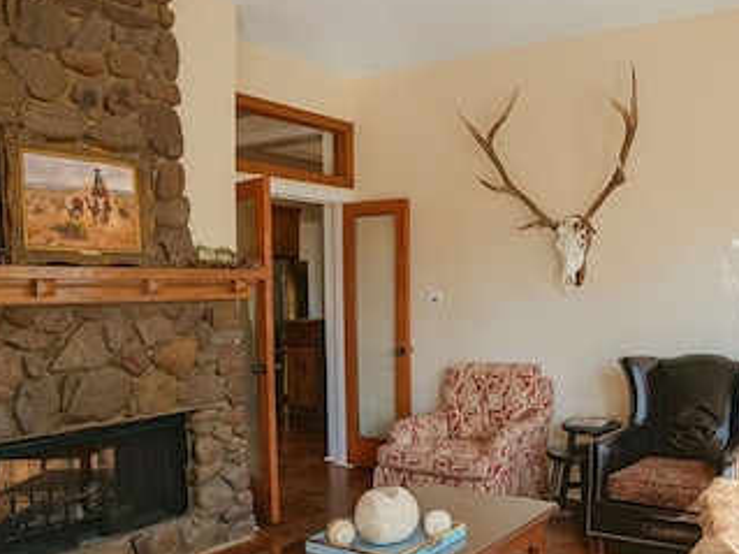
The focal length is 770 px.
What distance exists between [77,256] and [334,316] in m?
2.68

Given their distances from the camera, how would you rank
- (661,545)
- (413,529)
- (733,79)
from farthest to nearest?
(733,79), (661,545), (413,529)

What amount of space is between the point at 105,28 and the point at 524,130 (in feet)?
8.17

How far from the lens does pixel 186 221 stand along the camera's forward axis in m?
4.20

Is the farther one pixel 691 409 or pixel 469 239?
pixel 469 239

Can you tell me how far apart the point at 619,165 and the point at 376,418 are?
268 centimetres

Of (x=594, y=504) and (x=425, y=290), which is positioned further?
(x=425, y=290)

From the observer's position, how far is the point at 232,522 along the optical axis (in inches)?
169

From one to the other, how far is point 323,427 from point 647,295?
4.07m

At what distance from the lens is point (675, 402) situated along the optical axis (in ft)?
13.3

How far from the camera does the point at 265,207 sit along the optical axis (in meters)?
4.63

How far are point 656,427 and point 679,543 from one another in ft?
2.74

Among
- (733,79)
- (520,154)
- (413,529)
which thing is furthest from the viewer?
(520,154)

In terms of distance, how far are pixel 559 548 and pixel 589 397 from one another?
1201 millimetres

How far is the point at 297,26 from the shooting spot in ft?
16.2

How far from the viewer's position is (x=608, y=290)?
15.4 feet

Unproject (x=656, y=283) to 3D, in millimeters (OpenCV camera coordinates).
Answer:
(1738, 34, 4487)

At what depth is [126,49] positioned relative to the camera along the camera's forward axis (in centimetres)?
400

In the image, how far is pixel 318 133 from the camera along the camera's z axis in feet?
20.0

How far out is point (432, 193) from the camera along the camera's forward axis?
18.4 ft

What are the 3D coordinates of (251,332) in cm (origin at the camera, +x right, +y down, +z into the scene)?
(-67, 34, 474)

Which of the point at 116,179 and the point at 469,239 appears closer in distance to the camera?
the point at 116,179

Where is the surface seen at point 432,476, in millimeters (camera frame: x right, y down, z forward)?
(365, 1158, 4418)
